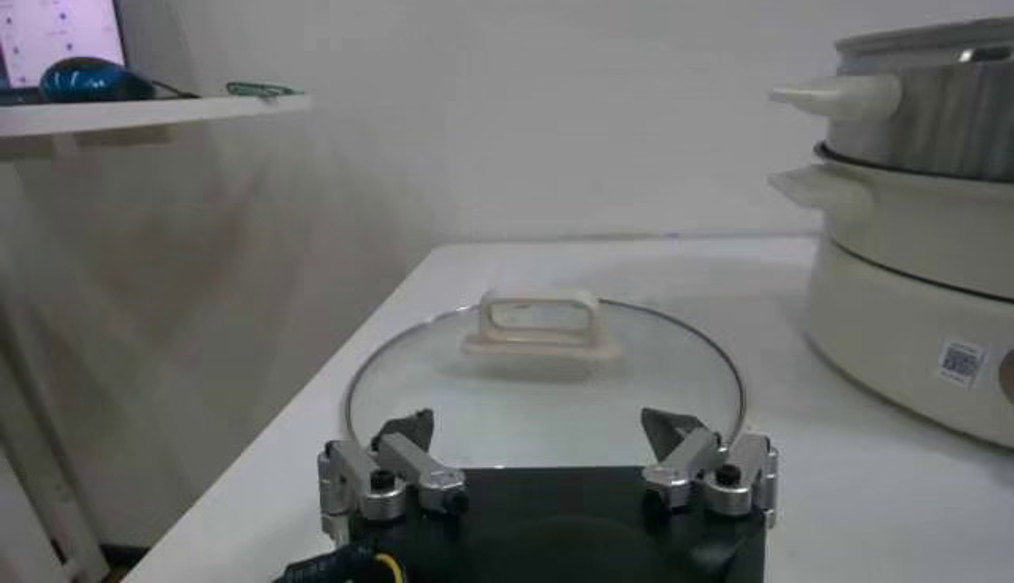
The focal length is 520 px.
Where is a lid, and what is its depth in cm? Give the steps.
Pixel: (536, 371)
Opposite edges: (352, 380), (739, 380)
Size in the image = 739 - 352 = 387 px
True size: about 28.9 cm
Distance from the camera = focal length * true size / size in the image = 520 * 28.9 / 387 = 38.8 cm
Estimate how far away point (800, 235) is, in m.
0.67
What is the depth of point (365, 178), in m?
0.73
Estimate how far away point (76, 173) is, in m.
0.79
